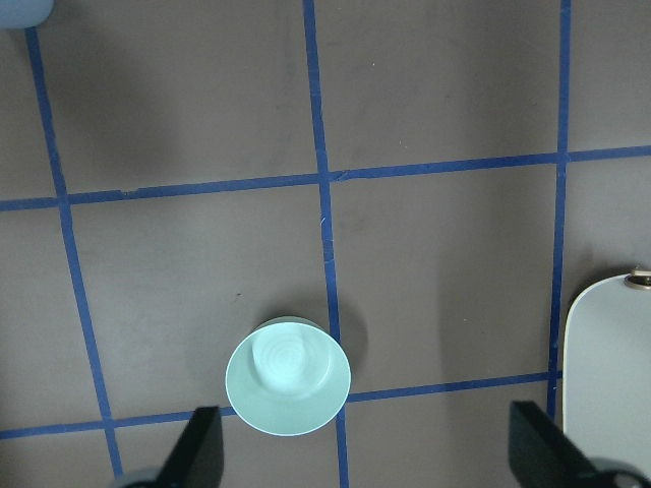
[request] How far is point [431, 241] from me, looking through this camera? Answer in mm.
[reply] 475 millimeters
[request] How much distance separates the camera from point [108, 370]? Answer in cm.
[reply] 48.1 centimeters
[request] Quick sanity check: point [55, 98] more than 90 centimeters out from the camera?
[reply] no
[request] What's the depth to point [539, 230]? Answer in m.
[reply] 0.481 meters
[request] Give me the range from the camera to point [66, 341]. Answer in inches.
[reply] 18.5 inches
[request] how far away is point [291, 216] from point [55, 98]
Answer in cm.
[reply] 23.6 centimeters
